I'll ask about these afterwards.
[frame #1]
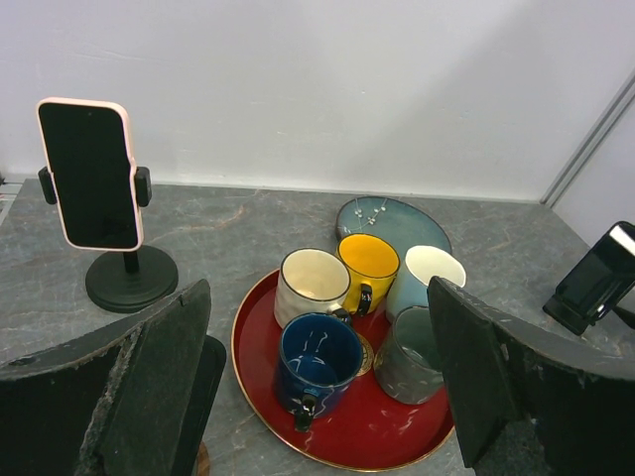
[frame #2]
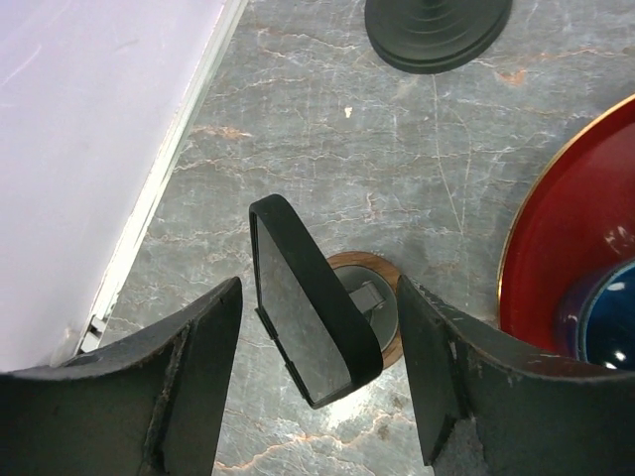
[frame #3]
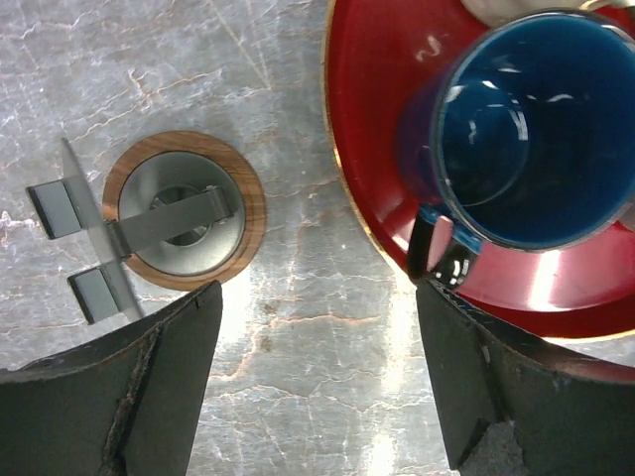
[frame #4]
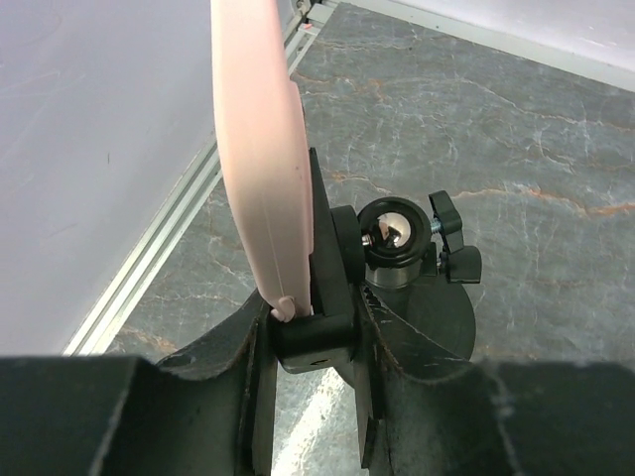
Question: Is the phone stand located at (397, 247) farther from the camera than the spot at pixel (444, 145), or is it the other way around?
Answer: the spot at pixel (444, 145)

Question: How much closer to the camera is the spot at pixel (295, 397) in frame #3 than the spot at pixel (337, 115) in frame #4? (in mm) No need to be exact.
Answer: 106 mm

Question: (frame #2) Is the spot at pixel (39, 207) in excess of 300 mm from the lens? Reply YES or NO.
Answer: YES

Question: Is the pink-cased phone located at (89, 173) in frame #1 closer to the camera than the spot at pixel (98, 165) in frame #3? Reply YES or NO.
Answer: NO

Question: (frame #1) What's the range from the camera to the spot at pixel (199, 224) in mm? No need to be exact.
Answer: 631 mm

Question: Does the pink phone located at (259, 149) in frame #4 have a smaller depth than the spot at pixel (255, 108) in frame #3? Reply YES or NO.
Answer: YES

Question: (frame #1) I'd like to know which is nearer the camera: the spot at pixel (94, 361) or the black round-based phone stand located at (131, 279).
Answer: the spot at pixel (94, 361)

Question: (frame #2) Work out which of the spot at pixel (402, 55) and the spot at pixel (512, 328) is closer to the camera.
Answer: the spot at pixel (512, 328)

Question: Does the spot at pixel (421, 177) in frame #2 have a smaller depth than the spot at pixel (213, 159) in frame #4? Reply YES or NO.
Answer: YES

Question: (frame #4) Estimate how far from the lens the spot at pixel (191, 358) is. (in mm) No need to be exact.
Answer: 76 mm

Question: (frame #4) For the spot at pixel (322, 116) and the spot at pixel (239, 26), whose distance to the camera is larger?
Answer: the spot at pixel (322, 116)

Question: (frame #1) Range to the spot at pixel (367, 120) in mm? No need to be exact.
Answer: 738 mm

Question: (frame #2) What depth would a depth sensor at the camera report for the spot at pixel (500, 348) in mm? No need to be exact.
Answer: 81 mm

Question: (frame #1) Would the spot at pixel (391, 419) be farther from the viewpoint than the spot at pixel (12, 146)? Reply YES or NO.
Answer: NO

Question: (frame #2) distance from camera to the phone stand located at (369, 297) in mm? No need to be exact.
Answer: 285 mm

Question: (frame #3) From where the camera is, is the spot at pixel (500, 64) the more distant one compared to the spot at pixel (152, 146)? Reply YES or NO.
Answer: NO

